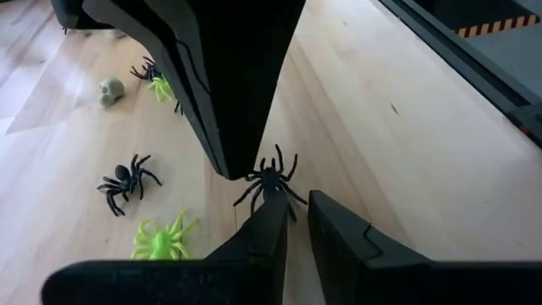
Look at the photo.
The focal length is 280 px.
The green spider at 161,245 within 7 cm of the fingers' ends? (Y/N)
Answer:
Y.
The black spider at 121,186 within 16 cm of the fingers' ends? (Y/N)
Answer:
Y.
